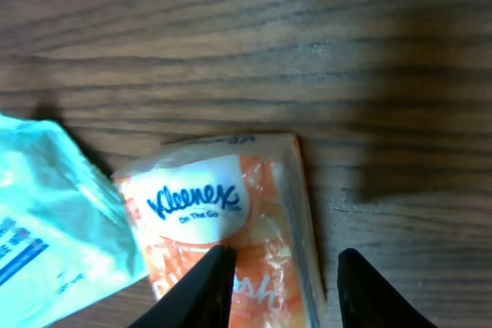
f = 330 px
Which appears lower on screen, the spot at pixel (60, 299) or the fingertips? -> the spot at pixel (60, 299)
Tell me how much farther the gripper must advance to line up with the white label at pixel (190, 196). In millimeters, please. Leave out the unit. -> 6
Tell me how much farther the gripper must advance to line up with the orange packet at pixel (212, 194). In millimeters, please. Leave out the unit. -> 5
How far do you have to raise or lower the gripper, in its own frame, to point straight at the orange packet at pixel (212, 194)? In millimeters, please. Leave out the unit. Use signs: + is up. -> 20
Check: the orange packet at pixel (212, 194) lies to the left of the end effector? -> yes
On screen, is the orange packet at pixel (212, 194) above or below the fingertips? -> above
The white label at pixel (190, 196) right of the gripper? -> no
